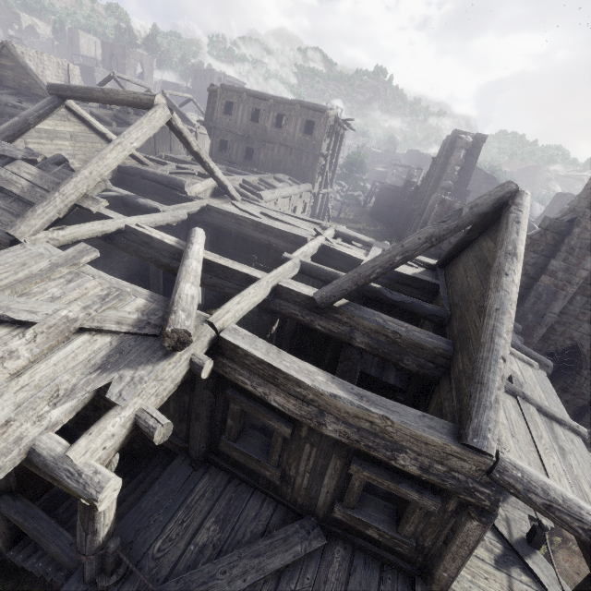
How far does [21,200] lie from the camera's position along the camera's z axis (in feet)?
22.8

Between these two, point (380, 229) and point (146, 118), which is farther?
point (380, 229)

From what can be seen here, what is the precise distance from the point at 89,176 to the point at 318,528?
8.94 m

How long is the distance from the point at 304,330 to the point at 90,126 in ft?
40.3

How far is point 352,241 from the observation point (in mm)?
11914

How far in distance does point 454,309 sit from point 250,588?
268 inches

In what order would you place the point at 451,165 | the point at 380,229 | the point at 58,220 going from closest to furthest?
the point at 58,220
the point at 451,165
the point at 380,229

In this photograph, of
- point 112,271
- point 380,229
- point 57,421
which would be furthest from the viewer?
point 380,229

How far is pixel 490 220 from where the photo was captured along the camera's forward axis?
6992mm

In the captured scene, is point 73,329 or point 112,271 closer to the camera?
point 73,329

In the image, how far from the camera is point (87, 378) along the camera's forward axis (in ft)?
13.0

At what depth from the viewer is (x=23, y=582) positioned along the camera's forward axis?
5.82 m

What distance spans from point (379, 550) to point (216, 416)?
376 centimetres

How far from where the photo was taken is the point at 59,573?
177 inches

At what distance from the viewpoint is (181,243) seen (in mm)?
7867

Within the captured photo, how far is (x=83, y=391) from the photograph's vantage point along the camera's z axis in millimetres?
3816

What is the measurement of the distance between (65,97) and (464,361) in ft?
46.0

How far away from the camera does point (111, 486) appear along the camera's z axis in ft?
10.4

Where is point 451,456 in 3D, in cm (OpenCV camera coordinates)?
(214, 222, 407)

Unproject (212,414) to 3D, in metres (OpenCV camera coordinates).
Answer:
(-1.59, 2.29, 5.70)

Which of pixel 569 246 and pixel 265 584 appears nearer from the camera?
pixel 265 584

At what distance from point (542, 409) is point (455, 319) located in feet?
7.45

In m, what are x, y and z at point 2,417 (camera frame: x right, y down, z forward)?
(-3.34, 1.39, 3.37)
